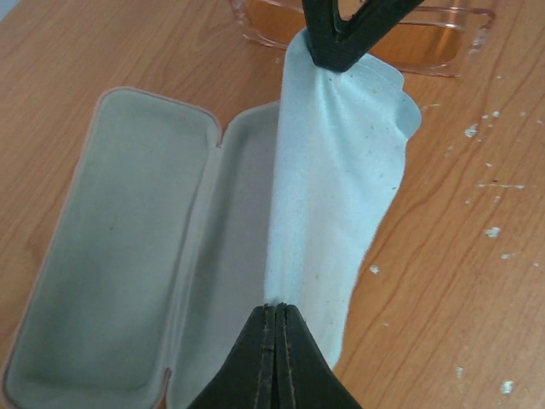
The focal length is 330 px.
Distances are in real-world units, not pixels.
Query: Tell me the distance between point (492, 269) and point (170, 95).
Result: 21.5 cm.
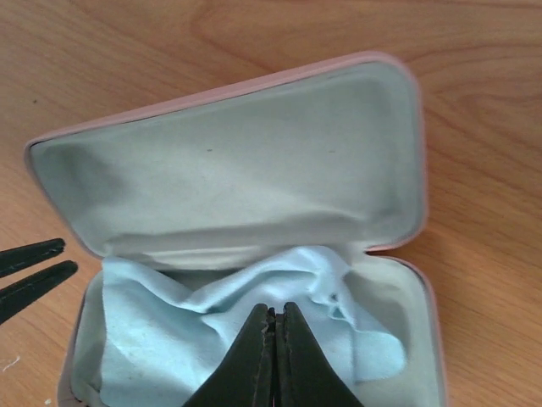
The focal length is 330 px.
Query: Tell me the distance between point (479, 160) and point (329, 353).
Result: 9.1 cm.
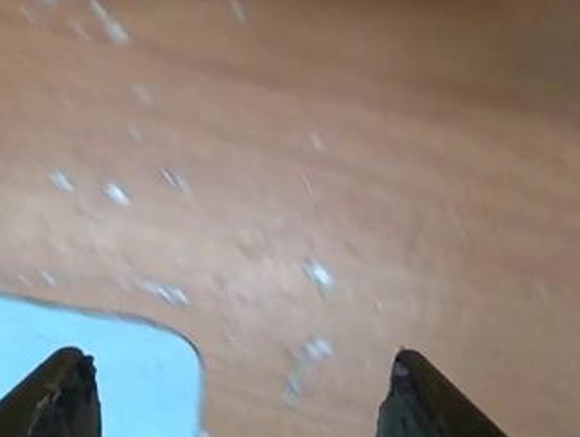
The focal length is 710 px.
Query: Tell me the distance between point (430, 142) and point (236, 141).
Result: 3.6 cm.
